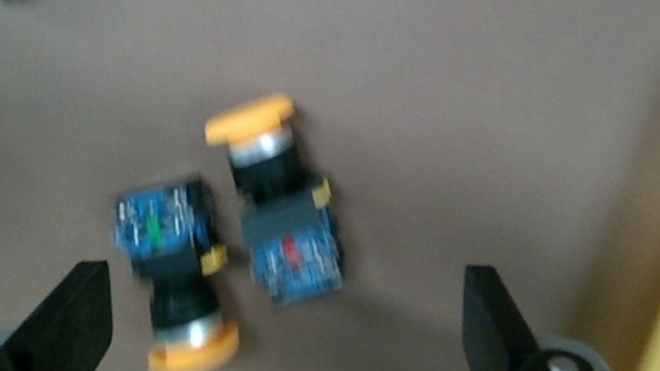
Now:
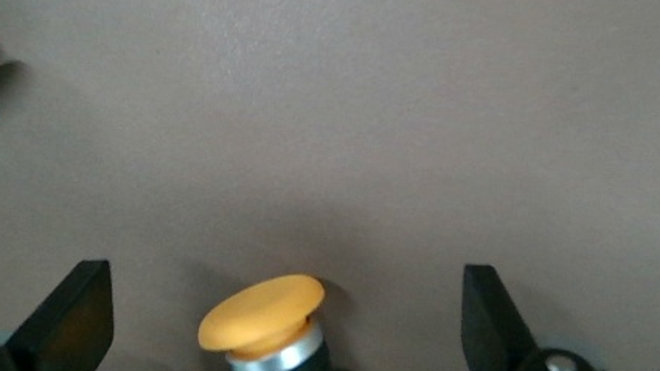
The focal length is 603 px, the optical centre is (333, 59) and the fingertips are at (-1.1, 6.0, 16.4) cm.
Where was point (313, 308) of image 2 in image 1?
[286, 116]
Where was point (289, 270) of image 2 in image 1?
[269, 92]
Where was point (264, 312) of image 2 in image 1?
[251, 114]
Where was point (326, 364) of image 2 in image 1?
[296, 158]
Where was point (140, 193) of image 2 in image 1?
[157, 46]
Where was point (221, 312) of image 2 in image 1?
[220, 116]
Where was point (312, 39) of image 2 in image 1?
out of view
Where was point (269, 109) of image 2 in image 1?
out of view
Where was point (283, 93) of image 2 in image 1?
out of view
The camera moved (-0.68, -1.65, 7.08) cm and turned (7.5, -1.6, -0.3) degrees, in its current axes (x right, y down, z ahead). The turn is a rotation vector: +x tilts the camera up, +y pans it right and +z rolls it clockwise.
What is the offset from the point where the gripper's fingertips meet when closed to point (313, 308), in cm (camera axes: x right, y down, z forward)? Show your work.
Same point in image 1: (286, 116)
Lens distortion: small
With the camera's turn undone = (286, 116) rotated by (-7.5, 1.6, 0.3) degrees = (302, 197)
Disparity in y = 197 - 308 = -111 px
Pixels from centre = 197 - 59 = 138 px
Depth = (focal length × move down - pixels from centre × move ahead) / disparity = (603 × (-1.65) - 138 × 7.08) / (-111) = (-994.95 - 977.04) / (-111) = -1971.99 / (-111) = 17.8 cm
Right of the camera = (x - centre x) × depth / focal length = (313 - 333) × 17.8 / 603 = -0.6 cm
Down from the camera = (y - centre y) × depth / focal length = (308 - 59) × 17.8 / 603 = 7.4 cm
Offset = (right, down, depth) - fingertips = (-0.6, 7.4, 17.8) - (-1.1, 6.0, 16.4) = (0.5, 1.4, 1.4) cm
If I closed now, would that point be between the fingertips? maybe
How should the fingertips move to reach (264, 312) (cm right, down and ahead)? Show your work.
Same point in image 1: (251, 114)
Lens distortion: small
With the camera's turn undone = (251, 114) rotated by (-7.5, 1.6, 0.3) degrees = (266, 194)
Disparity in y = 194 - 312 = -118 px
Pixels from centre = 194 - 59 = 135 px
Depth = (focal length × move down - pixels from centre × move ahead) / disparity = (603 × (-1.65) - 135 × 7.08) / (-118) = (-994.95 - 955.8) / (-118) = -1950.75 / (-118) = 16.5 cm
Right of the camera = (x - centre x) × depth / focal length = (264 - 333) × 16.5 / 603 = -1.9 cm
Down from the camera = (y - centre y) × depth / focal length = (312 - 59) × 16.5 / 603 = 6.9 cm
Offset = (right, down, depth) - fingertips = (-1.9, 6.9, 16.5) - (-1.1, 6.0, 16.4) = (-0.8, 0.9, 0.1) cm
If I closed now, would that point be between the fingertips? yes
